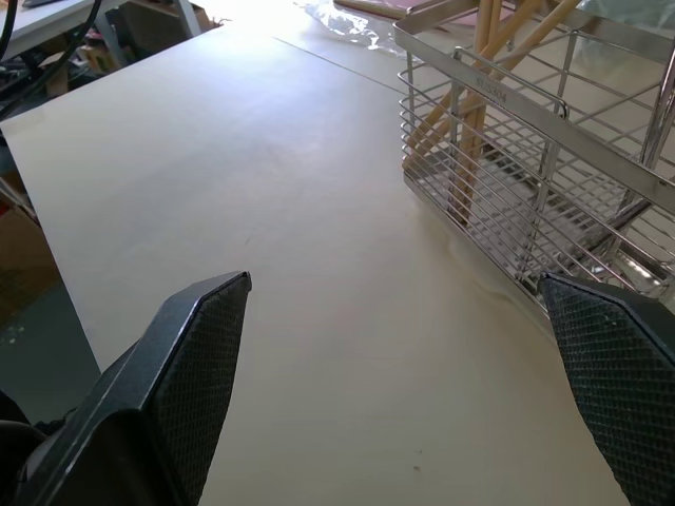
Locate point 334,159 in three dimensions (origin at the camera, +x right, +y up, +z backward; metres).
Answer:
(0.002, 0.092, -0.408)

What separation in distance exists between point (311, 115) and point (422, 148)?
0.183 metres

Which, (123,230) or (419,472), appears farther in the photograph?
(123,230)

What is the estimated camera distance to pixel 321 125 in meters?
0.454

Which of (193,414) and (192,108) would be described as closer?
(193,414)

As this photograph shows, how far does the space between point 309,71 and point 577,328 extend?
539mm

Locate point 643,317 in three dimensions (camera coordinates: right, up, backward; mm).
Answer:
(53, -11, -69)

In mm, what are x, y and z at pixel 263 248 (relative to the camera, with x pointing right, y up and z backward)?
(-57, 4, -342)

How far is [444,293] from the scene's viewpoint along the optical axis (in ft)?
0.925

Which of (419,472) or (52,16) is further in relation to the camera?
(52,16)

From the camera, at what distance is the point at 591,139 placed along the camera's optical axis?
0.158 meters

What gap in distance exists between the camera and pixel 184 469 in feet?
0.208

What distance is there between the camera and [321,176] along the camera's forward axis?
0.393 m

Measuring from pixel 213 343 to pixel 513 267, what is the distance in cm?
24.6

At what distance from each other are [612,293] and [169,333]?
0.080m

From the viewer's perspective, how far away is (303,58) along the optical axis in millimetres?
580

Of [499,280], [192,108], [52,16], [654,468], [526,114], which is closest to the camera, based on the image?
[654,468]

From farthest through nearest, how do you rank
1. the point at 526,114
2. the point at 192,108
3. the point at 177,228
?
the point at 192,108 → the point at 177,228 → the point at 526,114

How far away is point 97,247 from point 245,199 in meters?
0.141

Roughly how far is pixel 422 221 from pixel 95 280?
278mm

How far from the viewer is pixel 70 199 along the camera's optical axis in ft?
1.428

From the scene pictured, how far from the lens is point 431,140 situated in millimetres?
322

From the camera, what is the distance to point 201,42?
677 mm
